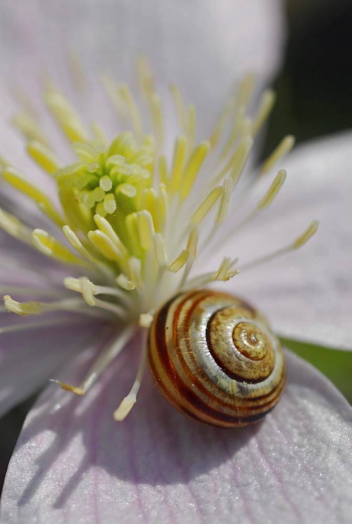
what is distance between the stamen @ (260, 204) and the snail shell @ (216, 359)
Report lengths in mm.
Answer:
About 20 mm.
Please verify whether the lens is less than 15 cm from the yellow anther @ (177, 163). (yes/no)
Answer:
Yes.
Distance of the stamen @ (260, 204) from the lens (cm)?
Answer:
About 9 cm.
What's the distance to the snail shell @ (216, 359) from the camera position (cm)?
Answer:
About 8 cm.
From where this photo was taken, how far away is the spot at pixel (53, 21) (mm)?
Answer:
About 114 mm.
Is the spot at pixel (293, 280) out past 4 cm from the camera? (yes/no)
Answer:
Yes.
